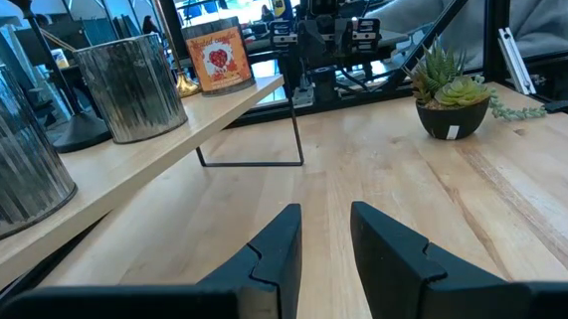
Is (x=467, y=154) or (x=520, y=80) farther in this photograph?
(x=520, y=80)

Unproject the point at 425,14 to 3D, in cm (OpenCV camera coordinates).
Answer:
(30.4, -31.3, 67.8)

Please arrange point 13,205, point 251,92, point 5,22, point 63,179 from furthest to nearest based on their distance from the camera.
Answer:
point 5,22 → point 251,92 → point 63,179 → point 13,205

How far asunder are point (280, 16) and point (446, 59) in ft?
0.965

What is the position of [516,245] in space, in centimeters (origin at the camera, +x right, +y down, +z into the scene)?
(20.4, 7.6, 27.4)

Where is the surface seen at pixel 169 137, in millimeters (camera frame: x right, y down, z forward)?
(-103, -20, 293)

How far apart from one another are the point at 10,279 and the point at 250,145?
48.8cm

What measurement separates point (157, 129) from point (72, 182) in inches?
3.88

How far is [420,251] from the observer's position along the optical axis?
69 millimetres

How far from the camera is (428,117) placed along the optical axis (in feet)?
1.573

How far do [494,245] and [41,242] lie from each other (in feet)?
1.106

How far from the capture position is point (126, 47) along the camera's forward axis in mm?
272

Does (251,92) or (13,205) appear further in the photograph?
(251,92)

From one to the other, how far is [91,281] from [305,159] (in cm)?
33.4

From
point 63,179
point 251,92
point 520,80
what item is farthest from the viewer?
point 520,80

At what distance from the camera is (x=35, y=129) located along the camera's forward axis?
0.650 feet

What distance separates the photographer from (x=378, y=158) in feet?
1.570

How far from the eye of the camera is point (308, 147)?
1.874ft

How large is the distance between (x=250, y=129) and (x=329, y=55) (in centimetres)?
27.4

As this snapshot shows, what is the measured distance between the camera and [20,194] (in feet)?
0.612

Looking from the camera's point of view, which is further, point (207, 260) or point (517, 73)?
point (517, 73)

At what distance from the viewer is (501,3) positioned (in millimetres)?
606

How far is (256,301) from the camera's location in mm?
43
